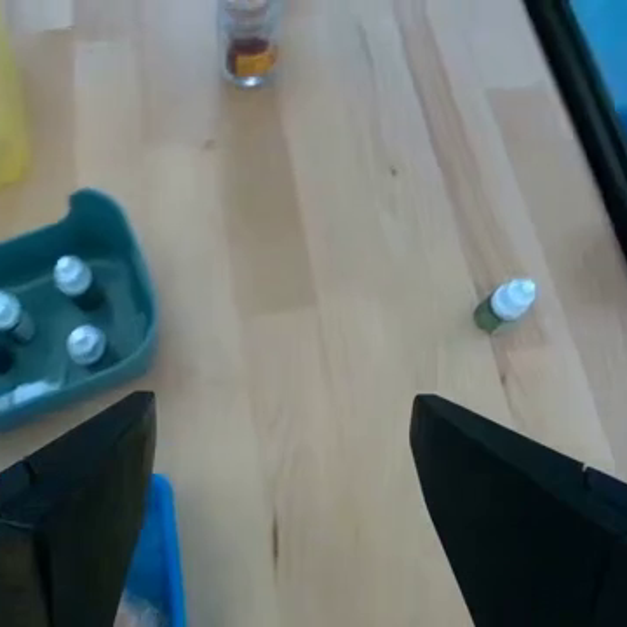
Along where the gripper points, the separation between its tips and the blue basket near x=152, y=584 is 12.6 centimetres.
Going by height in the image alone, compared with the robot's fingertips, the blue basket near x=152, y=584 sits lower.
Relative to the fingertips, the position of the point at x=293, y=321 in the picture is higher.
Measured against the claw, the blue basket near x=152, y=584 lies left.
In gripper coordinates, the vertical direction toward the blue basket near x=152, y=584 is down.
